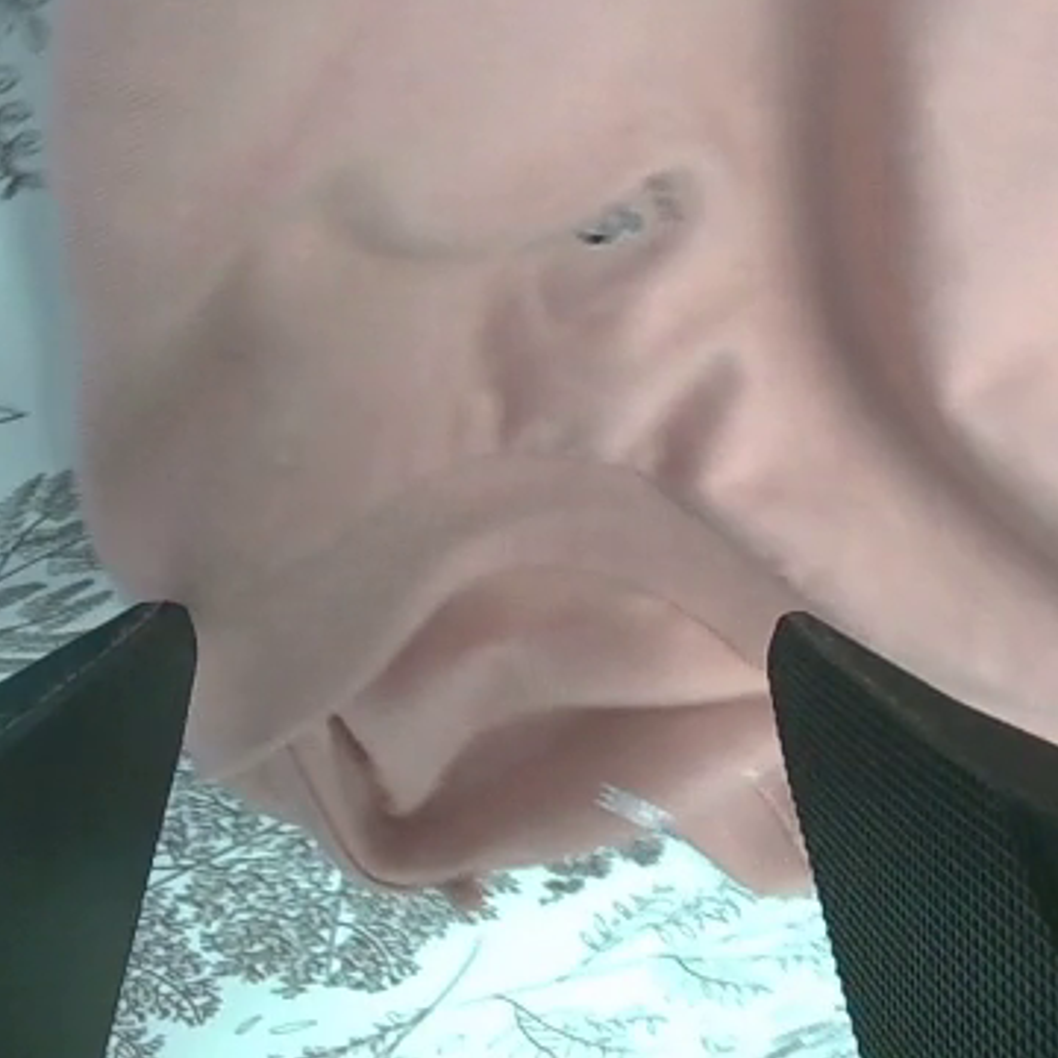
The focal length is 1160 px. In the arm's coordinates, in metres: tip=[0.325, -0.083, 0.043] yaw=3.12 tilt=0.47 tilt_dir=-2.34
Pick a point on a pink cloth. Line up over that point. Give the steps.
Pink cloth: at (653, 216)
Spot straight below the gripper: (433, 559)
Gap right in the image ≈ 0.029 m
Gap up in the image ≈ 0.048 m
Image right, in the arm's axes = (cos(yaw), sin(yaw)) = (cos(3.12), sin(3.12)) = (-1.000, 0.022)
Image up, in the arm's axes = (-sin(yaw), cos(yaw)) = (-0.022, -1.000)
Move = gap right × image right + gap up × image up = 0.029 × (-1.000, 0.022) + 0.048 × (-0.022, -1.000) = (-0.030, -0.047) m
Goal = tip + move = (0.325, -0.083) + (-0.030, -0.047) = (0.295, -0.130) m
Distance to move = √((-0.030)² + (-0.047)²) = 0.056 m
Lined up already (within 0.02 m)? 0.056 ≥ 0.02, so no
